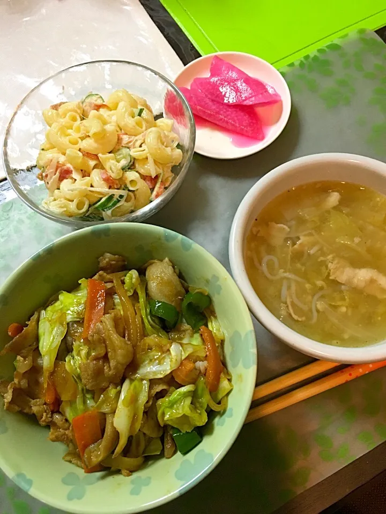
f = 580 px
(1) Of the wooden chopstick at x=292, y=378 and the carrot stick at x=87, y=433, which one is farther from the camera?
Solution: the wooden chopstick
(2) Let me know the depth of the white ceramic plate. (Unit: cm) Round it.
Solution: about 53 cm
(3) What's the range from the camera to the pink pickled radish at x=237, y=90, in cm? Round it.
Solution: about 52 cm
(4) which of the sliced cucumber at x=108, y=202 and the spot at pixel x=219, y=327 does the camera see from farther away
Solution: the sliced cucumber at x=108, y=202
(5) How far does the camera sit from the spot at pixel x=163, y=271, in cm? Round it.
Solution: about 39 cm
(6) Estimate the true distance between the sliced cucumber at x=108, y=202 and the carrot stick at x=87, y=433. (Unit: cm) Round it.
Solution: about 18 cm
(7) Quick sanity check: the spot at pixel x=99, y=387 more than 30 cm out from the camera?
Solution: yes
